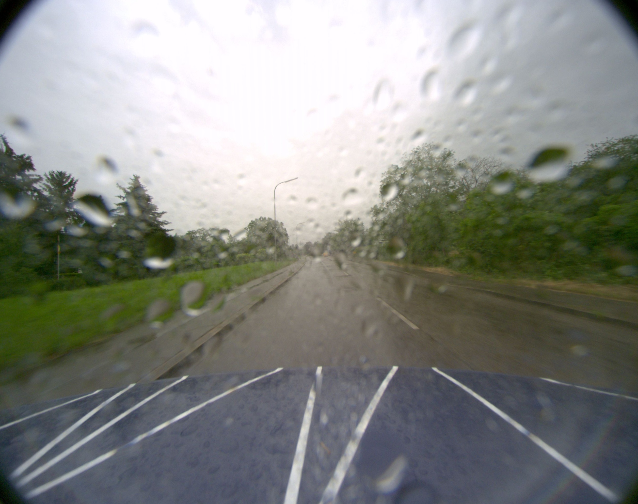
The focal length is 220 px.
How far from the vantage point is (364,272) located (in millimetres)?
16809

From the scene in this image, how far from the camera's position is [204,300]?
7.30 metres

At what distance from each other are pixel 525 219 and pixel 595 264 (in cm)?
320

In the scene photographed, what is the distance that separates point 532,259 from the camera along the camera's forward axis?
9.94 meters

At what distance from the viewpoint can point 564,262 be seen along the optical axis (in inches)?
335

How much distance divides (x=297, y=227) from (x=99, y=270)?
1473 inches

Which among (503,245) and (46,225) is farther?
(46,225)

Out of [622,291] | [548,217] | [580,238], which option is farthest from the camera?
[548,217]

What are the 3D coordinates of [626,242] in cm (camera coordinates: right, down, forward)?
(928, -37, 678)

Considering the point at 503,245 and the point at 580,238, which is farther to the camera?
the point at 503,245

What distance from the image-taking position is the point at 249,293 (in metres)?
8.79

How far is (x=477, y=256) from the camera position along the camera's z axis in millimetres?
13288

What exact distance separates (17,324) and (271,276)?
35.5 feet

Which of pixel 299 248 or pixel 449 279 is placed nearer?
pixel 449 279

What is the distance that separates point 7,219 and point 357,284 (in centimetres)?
3760

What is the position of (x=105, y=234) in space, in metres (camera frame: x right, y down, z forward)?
(-17.51, -1.62, 18.28)

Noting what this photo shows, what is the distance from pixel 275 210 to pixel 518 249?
721 inches

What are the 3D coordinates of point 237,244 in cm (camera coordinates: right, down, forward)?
(-1608, -190, 4349)

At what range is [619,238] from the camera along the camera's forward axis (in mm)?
6942

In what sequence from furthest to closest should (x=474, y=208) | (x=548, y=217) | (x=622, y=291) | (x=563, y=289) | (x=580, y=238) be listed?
1. (x=474, y=208)
2. (x=548, y=217)
3. (x=580, y=238)
4. (x=563, y=289)
5. (x=622, y=291)

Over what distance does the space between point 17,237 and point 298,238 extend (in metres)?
39.5

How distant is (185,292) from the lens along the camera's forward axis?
8.27m

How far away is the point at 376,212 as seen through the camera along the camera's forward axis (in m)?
50.3
